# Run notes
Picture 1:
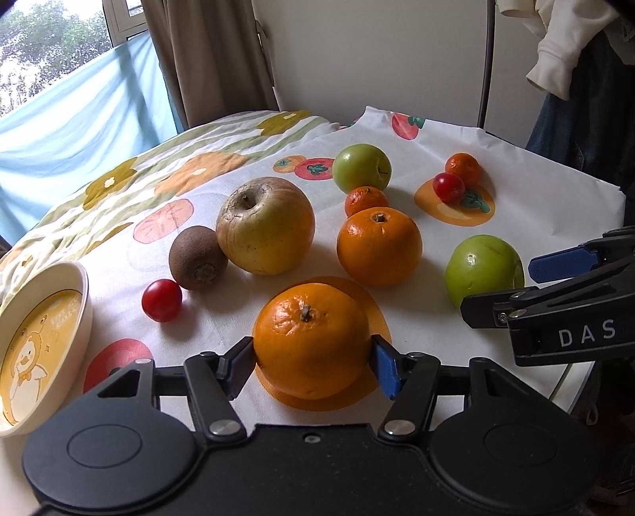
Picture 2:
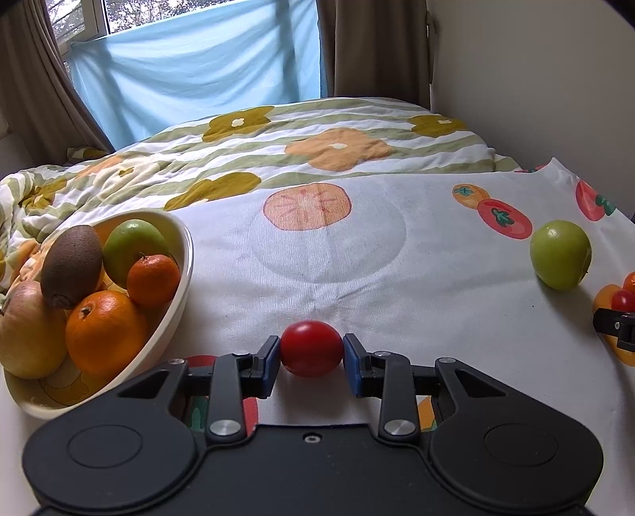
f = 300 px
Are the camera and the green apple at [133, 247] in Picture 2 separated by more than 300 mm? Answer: no
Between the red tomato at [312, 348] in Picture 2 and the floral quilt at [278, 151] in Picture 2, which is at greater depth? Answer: the floral quilt
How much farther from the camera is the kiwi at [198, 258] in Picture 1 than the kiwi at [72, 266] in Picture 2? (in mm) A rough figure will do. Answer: 63 mm
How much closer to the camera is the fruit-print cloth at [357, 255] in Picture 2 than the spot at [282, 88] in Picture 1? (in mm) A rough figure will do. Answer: 1039 mm
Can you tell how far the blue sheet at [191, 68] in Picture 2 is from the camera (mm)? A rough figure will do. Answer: 1093 mm
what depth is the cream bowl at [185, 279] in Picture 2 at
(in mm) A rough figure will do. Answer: 168 mm
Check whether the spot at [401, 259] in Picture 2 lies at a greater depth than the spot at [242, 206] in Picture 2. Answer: no
